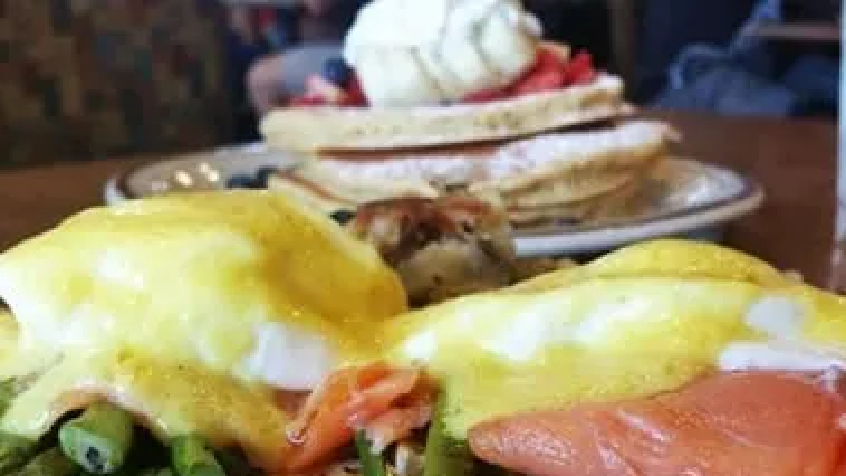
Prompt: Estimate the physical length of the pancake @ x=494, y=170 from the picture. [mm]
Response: Roughly 133 mm

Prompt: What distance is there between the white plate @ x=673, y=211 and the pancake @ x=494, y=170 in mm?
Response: Roughly 79 mm

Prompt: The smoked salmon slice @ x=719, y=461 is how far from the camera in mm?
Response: Roughly 405 mm

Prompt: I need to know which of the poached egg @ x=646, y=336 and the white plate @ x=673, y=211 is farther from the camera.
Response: The white plate

